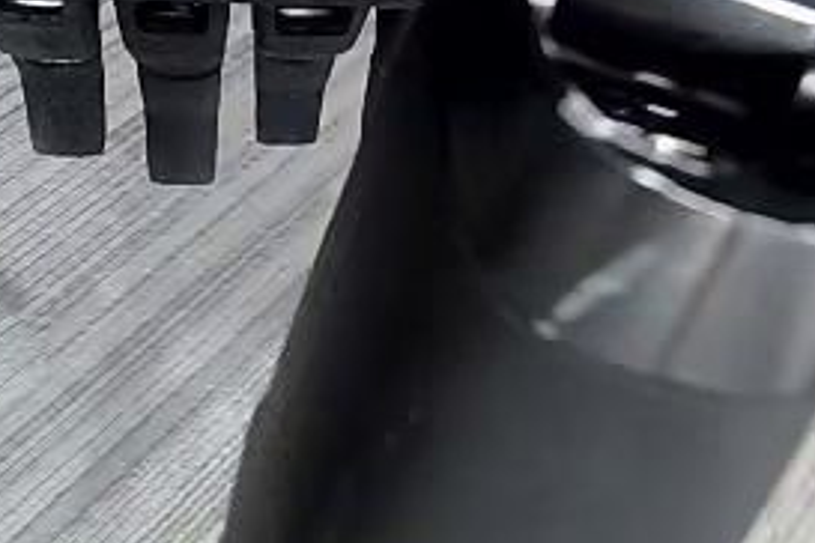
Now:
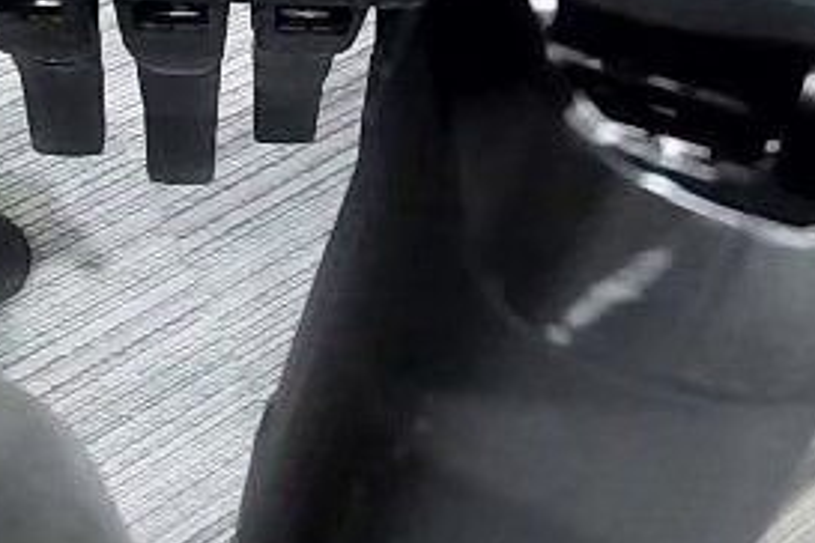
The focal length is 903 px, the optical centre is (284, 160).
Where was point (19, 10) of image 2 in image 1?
on the gripper
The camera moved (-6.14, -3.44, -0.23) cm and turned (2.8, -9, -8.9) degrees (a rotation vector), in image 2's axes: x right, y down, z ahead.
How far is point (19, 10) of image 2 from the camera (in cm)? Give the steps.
In image 1: it moves with the camera, so can't triangulate
Depth by eye: about 11.2 cm
